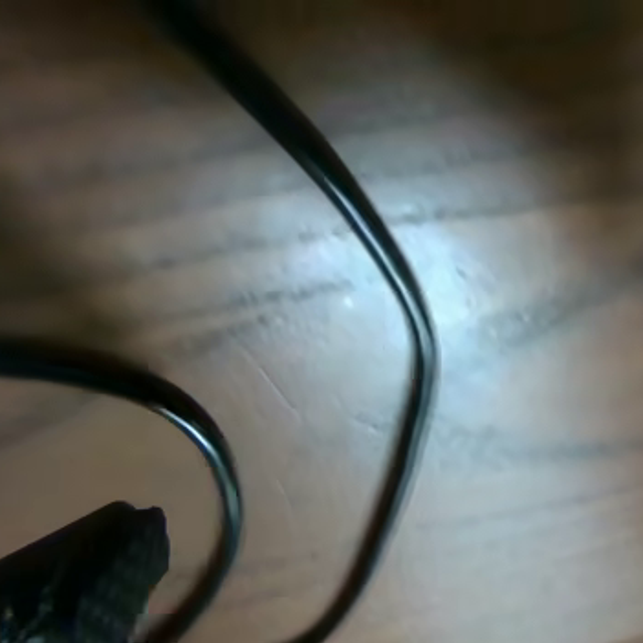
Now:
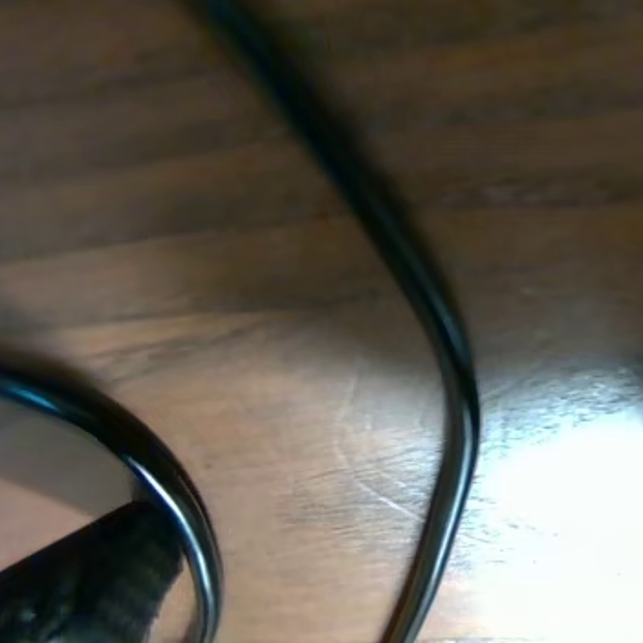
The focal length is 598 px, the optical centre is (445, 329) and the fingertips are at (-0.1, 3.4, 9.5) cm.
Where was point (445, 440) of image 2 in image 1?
[410, 372]
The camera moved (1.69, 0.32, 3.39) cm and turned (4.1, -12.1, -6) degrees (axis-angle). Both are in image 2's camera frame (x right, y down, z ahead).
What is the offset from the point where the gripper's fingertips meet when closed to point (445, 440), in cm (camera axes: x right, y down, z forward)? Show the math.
Same point in image 1: (410, 372)
Lens distortion: small
Corrected for the turn = (410, 372) rotated by (-4.1, 12.1, 6) degrees = (530, 419)
Shift in x = 530 − 445 = 85 px
Pixels from centre = 530 − 445 = 85 px
Depth = (focal length × move right − pixels from centre × move ahead) / shift = (598 × 1.69 − 85 × 3.39) / 85 = (1010.62 − 288.15) / 85 = 722.47 / 85 = 8.5 cm
Right of the camera = (x − centre x) × depth / focal length = (445 − 445) × 8.5 / 598 = 0.0 cm
Down from the camera = (y − centre y) × depth / focal length = (440 − 329) × 8.5 / 598 = 1.6 cm
From the fingertips = (right, down, depth) − fingertips = (0.0, 1.6, 8.5) − (-0.1, 3.4, 9.5) = (0.1, -1.8, -1.0) cm
Between the fingers? no
